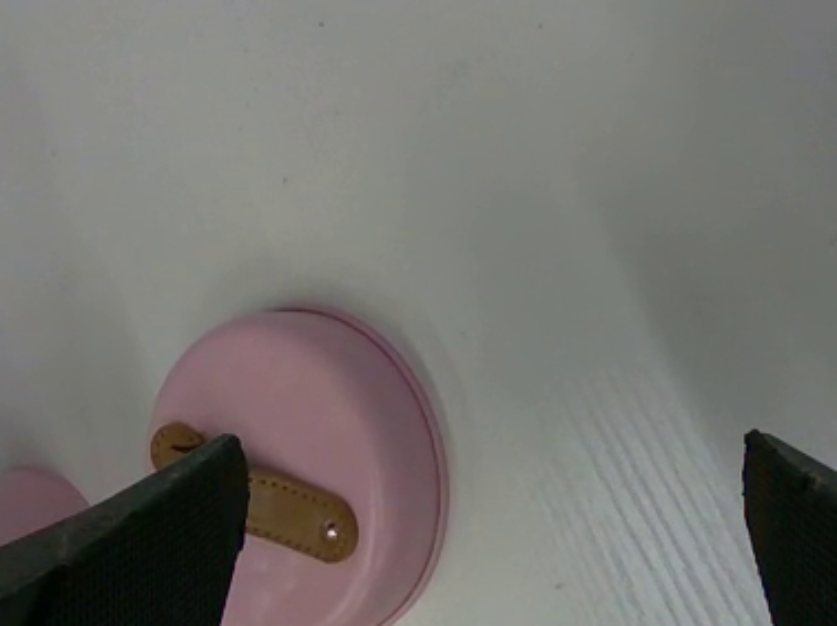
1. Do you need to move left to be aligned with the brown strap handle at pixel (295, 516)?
Yes
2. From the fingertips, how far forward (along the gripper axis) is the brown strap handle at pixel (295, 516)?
0.038 m
